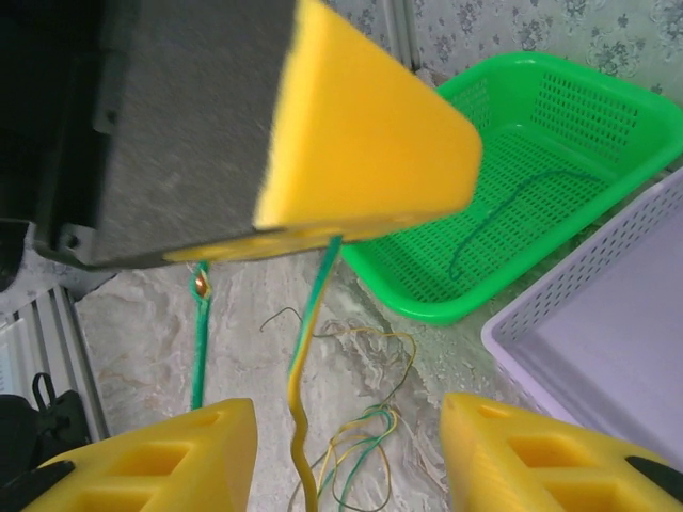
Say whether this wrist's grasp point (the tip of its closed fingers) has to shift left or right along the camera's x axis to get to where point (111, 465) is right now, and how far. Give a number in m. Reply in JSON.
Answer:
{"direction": "left", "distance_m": 0.037}

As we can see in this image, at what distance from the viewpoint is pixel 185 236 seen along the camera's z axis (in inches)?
2.66

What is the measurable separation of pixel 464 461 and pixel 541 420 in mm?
16

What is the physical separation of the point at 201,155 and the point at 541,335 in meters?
0.43

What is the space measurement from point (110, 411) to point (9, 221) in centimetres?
49.8

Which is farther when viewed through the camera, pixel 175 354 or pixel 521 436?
pixel 175 354

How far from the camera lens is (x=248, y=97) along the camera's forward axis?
6.3 centimetres

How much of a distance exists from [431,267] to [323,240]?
1.392 feet

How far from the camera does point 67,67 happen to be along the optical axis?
82 millimetres

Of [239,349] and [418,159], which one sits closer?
[418,159]

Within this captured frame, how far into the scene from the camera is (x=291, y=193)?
0.06m

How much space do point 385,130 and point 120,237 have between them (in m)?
0.05

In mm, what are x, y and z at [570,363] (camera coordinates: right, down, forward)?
(218, 102, 397)

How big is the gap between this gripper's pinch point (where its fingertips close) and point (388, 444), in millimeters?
341

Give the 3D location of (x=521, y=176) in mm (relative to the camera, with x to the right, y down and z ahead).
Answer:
(233, -105, 542)

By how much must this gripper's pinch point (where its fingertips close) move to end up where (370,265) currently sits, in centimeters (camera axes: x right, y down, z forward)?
(2.6, -2.7, 31.9)

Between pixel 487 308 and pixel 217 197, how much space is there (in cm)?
43.3

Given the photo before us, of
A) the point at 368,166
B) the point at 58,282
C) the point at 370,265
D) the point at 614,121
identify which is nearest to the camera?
the point at 368,166

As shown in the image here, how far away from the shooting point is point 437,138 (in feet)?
0.23

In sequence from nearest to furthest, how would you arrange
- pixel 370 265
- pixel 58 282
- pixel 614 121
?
pixel 370 265 < pixel 614 121 < pixel 58 282

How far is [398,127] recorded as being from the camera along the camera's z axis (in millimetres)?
66

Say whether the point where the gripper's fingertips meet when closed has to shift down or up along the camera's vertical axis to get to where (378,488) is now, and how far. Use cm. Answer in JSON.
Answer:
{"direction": "down", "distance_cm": 17.7}

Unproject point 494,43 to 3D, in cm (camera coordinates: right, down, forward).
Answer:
(22.6, -31.9, 61.7)

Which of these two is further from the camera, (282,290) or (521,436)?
(282,290)

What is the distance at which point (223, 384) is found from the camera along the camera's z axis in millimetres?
481

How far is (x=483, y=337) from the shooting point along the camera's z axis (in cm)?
35.3

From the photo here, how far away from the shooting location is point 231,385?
0.48 meters
